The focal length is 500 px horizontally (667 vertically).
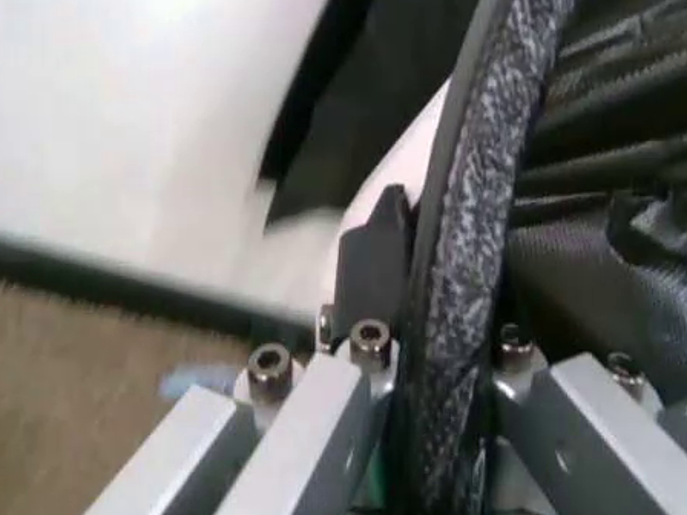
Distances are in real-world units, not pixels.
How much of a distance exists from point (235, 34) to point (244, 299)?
261mm

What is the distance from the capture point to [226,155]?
45.7cm

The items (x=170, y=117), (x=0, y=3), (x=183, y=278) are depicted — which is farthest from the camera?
(x=183, y=278)

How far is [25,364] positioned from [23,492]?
91mm

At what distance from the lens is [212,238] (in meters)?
0.519

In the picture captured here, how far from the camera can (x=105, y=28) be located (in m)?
0.367

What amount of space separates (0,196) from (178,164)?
0.501ft

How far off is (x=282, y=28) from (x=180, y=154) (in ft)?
0.433

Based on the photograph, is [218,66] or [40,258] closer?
[218,66]

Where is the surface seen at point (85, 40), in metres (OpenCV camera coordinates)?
(-0.192, -0.121, 0.371)

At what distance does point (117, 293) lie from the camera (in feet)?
1.778

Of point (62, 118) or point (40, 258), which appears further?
point (40, 258)

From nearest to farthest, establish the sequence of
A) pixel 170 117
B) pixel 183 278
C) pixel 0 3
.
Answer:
pixel 0 3
pixel 170 117
pixel 183 278

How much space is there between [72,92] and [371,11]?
0.242 m

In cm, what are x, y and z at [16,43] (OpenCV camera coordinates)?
(-23.8, -11.7, 36.5)

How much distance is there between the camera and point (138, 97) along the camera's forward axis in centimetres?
40.7

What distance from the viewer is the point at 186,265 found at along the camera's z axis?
21.14 inches

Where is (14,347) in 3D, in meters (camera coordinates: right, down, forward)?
(-0.313, 0.063, 0.491)

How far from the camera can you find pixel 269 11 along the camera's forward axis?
0.378 meters

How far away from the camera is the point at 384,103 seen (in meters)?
0.396

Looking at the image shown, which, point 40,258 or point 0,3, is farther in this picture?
point 40,258

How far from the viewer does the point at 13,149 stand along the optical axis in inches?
16.49
